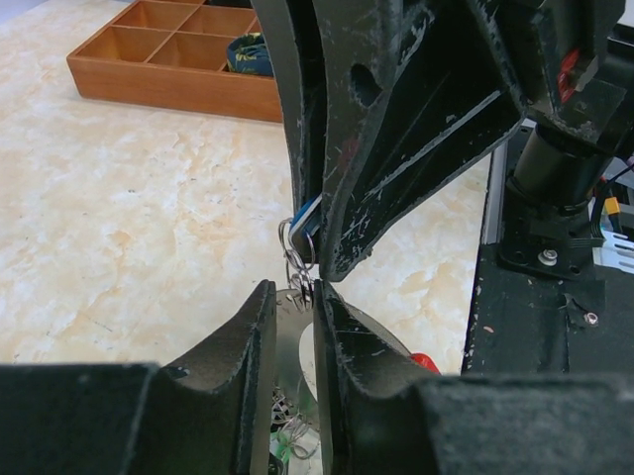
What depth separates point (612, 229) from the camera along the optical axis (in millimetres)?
378

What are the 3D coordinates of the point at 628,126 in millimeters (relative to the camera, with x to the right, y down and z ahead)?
(202, -72, 286)

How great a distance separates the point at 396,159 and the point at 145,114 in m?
0.420

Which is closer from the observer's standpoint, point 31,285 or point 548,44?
point 548,44

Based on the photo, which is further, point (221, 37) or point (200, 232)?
point (221, 37)

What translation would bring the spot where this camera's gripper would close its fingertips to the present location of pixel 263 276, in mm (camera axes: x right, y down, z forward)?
(-34, 11, 178)

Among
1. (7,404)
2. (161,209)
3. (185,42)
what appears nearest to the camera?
(7,404)

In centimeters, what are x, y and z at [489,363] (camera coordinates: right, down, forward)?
(11.4, 8.4, 28.9)

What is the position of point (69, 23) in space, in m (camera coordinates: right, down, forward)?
(-0.369, -0.320, 0.614)

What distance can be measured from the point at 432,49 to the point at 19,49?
0.658 meters

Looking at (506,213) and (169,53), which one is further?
(169,53)

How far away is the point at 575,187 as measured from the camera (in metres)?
0.356

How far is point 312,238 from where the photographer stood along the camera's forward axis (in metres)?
0.136

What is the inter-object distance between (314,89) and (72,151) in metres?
0.399

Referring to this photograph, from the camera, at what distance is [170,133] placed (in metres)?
0.444

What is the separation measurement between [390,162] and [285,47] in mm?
43

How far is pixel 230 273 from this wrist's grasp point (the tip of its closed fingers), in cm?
18.8

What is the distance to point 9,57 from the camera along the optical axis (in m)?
0.539

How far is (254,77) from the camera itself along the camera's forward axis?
0.429m

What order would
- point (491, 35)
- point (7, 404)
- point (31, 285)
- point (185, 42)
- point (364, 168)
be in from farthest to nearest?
point (185, 42) → point (31, 285) → point (364, 168) → point (491, 35) → point (7, 404)

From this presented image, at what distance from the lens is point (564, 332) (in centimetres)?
30.4

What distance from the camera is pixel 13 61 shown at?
0.531 metres

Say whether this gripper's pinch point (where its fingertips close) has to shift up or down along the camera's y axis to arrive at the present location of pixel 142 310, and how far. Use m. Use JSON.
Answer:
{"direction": "down", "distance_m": 0.033}

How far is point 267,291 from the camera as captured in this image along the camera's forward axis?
132 mm

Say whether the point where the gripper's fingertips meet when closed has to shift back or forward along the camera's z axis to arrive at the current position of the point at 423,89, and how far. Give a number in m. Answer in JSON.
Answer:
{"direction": "back", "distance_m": 0.037}

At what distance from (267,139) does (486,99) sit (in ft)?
1.143

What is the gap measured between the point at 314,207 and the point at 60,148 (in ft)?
1.301
